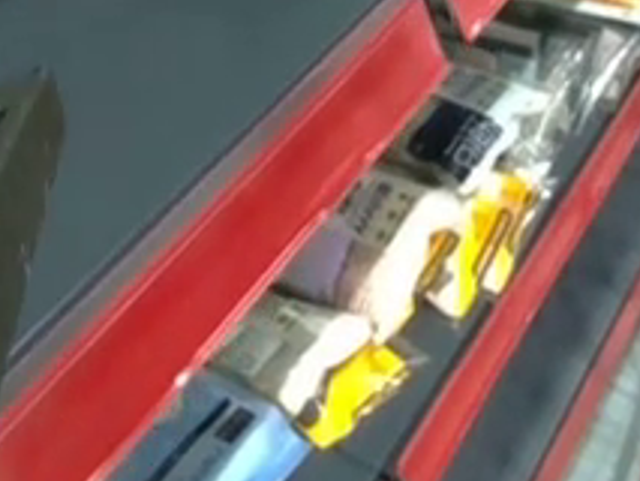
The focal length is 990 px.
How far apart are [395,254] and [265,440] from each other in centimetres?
17.7

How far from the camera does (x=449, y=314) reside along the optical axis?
805 mm

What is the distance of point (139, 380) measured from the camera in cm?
30.6

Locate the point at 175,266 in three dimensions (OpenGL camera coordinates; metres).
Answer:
(-0.045, -0.008, -0.313)

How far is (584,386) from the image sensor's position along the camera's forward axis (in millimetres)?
1197

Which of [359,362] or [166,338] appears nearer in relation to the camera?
[166,338]

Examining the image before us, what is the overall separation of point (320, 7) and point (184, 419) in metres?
0.392

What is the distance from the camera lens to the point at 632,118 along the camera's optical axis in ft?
3.172

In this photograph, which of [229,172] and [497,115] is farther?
[497,115]

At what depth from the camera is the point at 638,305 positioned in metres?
1.290

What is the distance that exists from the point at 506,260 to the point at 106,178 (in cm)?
54.4

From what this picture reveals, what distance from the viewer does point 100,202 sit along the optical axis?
0.322 m

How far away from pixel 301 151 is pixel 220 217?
45mm

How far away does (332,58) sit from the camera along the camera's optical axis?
366 millimetres

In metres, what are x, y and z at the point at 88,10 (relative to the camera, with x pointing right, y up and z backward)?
(-0.094, 0.094, -0.400)

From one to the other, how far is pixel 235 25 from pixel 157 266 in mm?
120

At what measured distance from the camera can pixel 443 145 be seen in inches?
32.07

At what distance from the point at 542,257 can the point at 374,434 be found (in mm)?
227

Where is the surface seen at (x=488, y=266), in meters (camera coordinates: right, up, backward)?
(0.139, -0.021, -0.815)

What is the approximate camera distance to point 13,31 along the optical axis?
395 millimetres
